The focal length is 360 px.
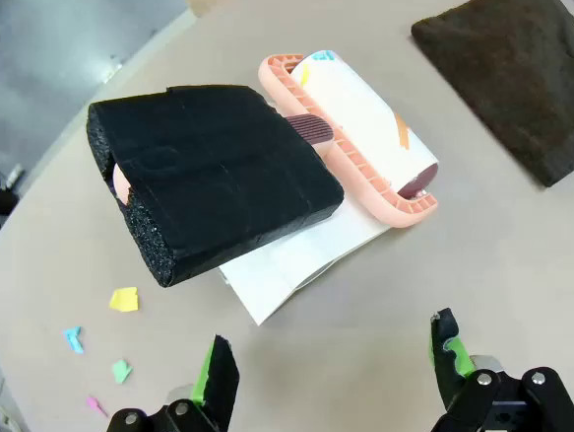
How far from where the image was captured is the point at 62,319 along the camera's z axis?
28.2cm

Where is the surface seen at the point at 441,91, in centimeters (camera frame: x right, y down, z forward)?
(11.7, -9.5, 24.4)

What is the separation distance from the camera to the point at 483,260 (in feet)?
0.713

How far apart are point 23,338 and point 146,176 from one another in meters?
0.329

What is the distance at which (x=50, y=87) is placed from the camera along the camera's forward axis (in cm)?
113.3

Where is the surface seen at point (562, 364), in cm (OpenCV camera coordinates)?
(20.1, 10.9, 18.9)

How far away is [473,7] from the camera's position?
0.243 meters

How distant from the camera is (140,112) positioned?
4.92 inches

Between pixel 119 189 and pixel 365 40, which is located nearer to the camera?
pixel 119 189

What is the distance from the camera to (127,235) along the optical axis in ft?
0.914

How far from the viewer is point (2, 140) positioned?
43.40 inches

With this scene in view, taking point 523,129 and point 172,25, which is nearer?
point 523,129

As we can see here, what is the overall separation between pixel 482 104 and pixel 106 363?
0.370m

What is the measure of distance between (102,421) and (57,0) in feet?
4.168

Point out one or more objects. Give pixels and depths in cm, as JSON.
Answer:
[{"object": "lint roller", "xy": [364, 130], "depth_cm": 19.2}, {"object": "white sheet", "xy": [295, 257], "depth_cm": 15.7}, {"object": "black foam block", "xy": [218, 174], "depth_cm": 12.6}]

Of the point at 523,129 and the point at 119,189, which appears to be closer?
the point at 119,189

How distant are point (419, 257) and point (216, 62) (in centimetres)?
23.1

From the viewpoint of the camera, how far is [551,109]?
0.213m
